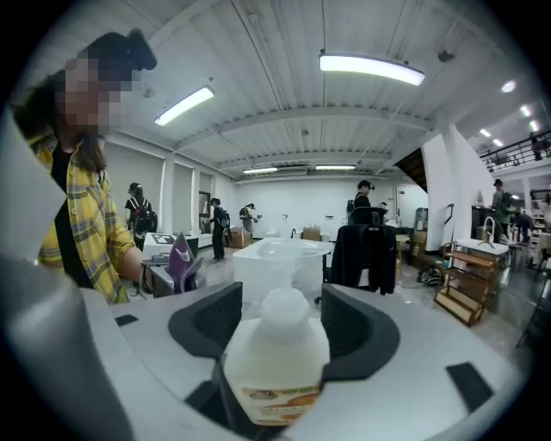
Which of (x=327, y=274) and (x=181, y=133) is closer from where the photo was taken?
(x=327, y=274)

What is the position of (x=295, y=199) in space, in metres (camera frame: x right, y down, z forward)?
(0.686, -0.861, 5.061)

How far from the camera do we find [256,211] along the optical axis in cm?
551.2

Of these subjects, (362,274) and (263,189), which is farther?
(263,189)

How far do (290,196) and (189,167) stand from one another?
12.360 ft

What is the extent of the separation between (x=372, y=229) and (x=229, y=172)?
524.4cm

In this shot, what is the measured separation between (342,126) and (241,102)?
2023mm

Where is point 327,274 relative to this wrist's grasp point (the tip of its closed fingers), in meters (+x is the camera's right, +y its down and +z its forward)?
(0.531, 0.514, 1.176)

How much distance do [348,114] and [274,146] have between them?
207.0cm

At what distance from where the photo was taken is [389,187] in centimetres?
392.3

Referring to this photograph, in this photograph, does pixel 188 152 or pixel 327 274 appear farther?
pixel 188 152

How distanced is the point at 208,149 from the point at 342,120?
341.7 centimetres

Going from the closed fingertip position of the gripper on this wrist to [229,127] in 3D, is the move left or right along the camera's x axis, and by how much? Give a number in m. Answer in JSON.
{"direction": "left", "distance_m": 0.981}

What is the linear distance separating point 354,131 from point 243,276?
11.593ft

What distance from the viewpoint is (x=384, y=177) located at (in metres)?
3.85

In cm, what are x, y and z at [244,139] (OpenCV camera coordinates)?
(-82.7, -201.2, 286.1)

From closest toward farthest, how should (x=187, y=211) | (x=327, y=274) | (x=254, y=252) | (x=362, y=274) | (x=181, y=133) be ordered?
(x=362, y=274), (x=327, y=274), (x=254, y=252), (x=181, y=133), (x=187, y=211)

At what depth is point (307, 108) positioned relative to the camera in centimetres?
182.8

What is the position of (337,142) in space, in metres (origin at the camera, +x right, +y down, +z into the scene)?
(1.508, -2.025, 2.882)

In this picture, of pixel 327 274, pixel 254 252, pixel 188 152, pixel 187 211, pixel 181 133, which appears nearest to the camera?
pixel 327 274

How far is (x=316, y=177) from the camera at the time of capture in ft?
15.15

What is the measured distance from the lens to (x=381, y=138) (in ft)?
7.58

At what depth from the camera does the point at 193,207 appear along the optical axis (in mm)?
3871

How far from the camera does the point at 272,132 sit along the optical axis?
2.60m

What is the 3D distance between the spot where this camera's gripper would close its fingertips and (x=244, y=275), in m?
1.66

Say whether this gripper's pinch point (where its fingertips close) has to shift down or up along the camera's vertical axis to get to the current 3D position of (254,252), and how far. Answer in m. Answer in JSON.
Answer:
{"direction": "down", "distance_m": 0.387}

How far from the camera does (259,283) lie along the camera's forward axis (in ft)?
5.05
